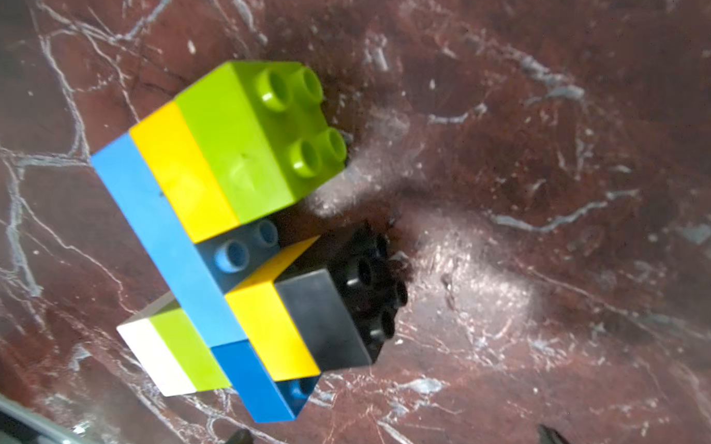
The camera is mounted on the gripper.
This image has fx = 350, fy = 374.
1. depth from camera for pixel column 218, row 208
about 3.8 inches
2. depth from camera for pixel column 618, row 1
about 3.0 inches
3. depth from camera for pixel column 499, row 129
about 3.7 inches
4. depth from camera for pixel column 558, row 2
about 3.1 inches
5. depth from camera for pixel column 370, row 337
about 3.9 inches
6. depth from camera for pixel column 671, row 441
about 4.0 inches
